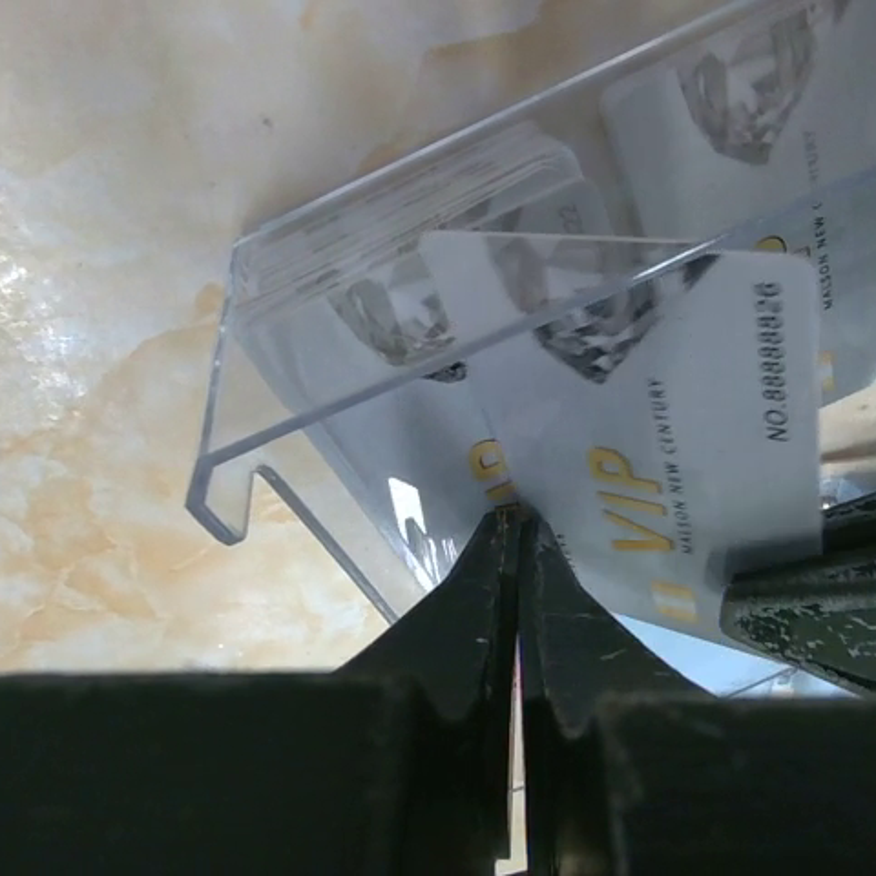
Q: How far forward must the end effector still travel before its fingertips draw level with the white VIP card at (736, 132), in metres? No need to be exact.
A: 0.05
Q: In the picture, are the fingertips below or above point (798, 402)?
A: below
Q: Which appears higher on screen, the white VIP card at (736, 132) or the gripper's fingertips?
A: the white VIP card at (736, 132)
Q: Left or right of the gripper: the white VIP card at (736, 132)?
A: right
